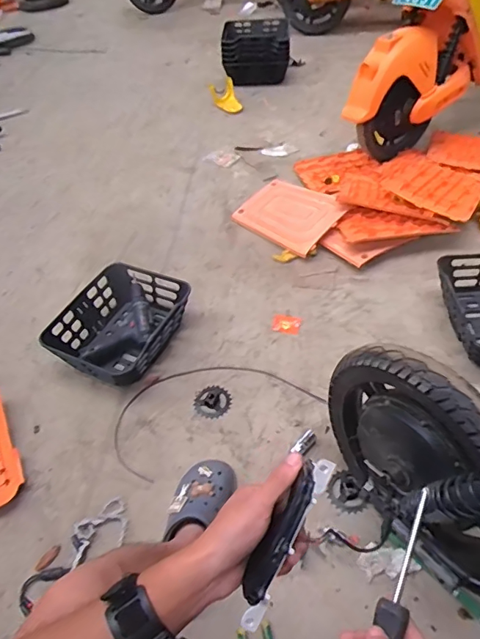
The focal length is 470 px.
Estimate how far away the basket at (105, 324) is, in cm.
120.5
